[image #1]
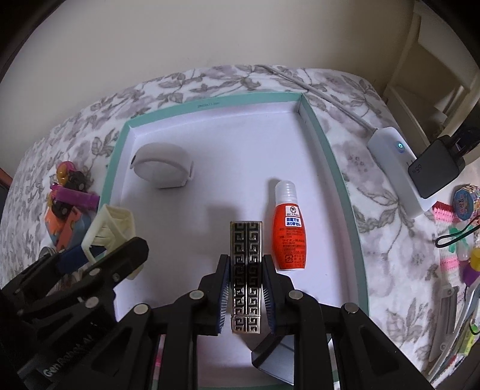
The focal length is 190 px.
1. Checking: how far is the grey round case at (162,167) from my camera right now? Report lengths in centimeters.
14.9 centimetres
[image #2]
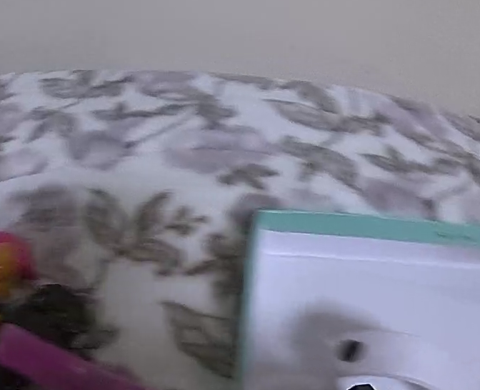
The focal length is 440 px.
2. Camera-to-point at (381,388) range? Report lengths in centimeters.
17.6 centimetres
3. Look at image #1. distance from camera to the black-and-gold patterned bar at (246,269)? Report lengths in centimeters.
11.3 centimetres
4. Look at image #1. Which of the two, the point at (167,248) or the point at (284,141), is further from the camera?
The point at (284,141)
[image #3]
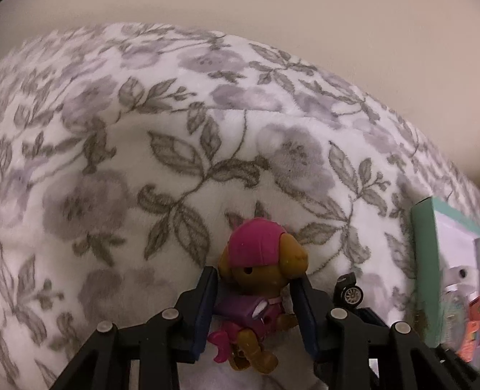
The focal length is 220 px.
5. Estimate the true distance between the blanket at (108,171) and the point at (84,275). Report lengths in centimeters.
7.4 centimetres
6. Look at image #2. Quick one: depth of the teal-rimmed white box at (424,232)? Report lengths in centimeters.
22.7 centimetres
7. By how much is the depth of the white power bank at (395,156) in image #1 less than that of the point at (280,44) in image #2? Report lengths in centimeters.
21.3 centimetres
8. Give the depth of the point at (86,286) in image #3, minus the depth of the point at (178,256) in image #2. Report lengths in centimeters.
-14.0 centimetres
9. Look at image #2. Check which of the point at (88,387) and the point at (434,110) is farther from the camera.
The point at (434,110)
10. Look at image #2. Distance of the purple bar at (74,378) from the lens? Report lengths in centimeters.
16.9 centimetres
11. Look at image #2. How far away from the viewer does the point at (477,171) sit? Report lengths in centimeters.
29.9 centimetres
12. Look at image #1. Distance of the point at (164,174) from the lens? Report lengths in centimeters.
15.8 centimetres
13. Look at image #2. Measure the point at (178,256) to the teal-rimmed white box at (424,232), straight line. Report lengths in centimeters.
13.9 centimetres
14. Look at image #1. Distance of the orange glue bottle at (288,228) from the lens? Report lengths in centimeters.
13.6 centimetres
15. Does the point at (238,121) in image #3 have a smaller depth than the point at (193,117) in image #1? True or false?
True
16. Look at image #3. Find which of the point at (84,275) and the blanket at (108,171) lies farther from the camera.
The blanket at (108,171)
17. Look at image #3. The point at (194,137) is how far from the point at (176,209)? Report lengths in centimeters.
5.9 centimetres
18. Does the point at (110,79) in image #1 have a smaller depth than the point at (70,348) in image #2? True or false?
False
